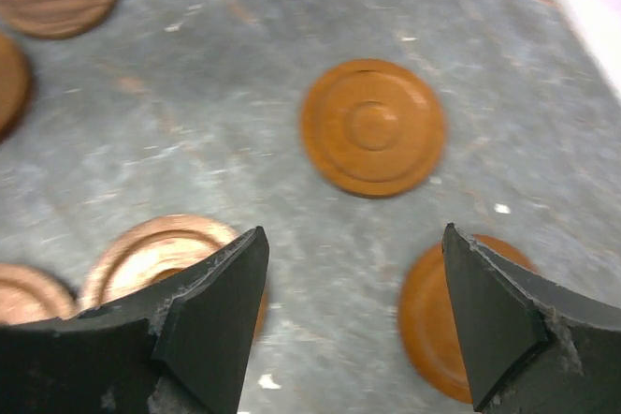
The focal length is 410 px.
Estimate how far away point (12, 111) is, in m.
0.27
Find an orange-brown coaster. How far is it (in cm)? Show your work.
Position in the image: (373, 127)
Endpoints: (301, 127), (444, 127)
Span in the image = 444 - 301 = 143 px
Real span ~ 10.7 cm
Distance = focal length * real span / span in the image = 410 * 10.7 / 143 = 30.7 cm
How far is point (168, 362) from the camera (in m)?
0.07
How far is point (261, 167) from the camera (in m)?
0.29
